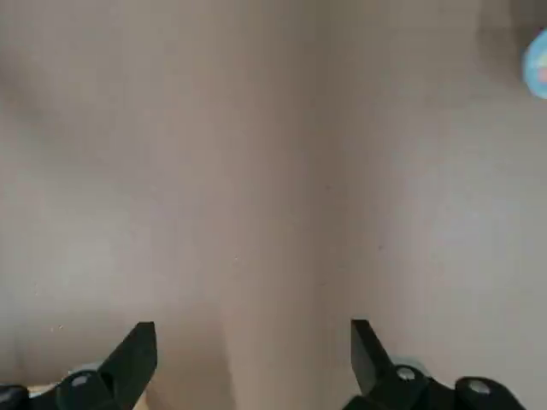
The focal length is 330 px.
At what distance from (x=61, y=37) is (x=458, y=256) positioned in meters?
0.563

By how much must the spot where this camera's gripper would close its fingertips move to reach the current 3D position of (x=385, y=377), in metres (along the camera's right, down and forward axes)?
(0.041, -0.005, -0.060)

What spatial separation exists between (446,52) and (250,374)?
0.497 meters

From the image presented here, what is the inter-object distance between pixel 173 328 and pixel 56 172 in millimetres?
263

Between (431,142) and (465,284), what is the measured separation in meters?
0.200

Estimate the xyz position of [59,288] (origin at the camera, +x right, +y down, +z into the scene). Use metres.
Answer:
(-0.304, 0.116, 0.464)

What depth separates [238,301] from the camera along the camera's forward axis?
0.459 m

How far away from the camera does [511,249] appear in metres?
0.428

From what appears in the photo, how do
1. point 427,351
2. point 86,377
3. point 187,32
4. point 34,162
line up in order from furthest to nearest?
1. point 427,351
2. point 34,162
3. point 187,32
4. point 86,377

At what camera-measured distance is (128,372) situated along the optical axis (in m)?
0.113

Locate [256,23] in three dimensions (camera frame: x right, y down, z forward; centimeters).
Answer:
(-2.1, -21.0, 37.8)

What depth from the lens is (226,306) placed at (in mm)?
461

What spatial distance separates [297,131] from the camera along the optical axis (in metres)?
0.404

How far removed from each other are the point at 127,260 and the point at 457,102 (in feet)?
1.528

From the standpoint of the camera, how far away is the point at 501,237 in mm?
425

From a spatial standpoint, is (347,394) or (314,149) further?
(347,394)

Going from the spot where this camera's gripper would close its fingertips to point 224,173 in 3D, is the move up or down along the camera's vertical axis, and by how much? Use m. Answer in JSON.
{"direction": "up", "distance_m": 0.096}

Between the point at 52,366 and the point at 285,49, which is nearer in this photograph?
the point at 285,49

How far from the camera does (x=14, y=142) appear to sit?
0.419m

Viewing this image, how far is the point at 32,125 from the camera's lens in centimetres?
41.3

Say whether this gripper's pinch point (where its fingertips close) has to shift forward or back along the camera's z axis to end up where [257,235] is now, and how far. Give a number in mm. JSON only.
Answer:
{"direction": "forward", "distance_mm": 280}

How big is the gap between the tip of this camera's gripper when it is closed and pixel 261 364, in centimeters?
36.9

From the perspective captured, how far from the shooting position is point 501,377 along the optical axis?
1.548 ft

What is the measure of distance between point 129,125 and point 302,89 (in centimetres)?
21.7

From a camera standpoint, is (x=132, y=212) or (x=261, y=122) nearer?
(x=261, y=122)

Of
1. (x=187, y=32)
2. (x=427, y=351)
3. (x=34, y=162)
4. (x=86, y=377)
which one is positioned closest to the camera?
(x=86, y=377)

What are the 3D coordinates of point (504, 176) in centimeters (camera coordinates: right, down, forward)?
(28.5, -3.7, 40.7)
